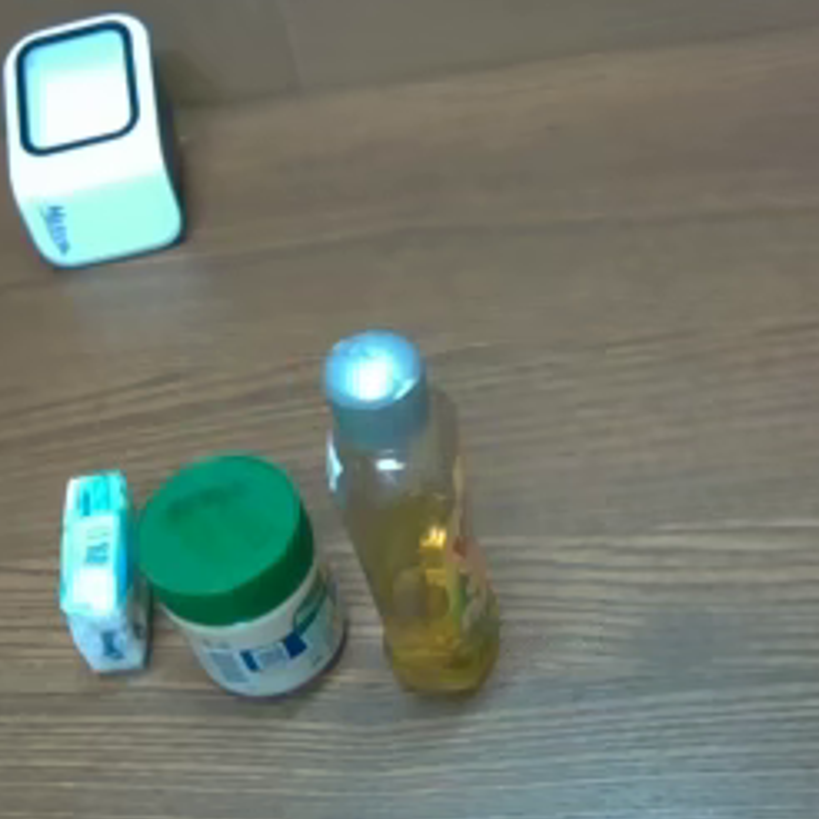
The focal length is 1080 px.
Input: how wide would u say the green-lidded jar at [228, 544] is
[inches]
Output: 2.4 inches
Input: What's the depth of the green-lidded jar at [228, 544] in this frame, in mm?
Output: 402 millimetres
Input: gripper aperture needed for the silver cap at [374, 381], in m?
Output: 0.030 metres
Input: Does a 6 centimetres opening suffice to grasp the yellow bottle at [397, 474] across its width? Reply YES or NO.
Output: YES
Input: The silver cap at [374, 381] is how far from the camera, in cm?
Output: 32.3 centimetres
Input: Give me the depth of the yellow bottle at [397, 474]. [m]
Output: 0.344 metres
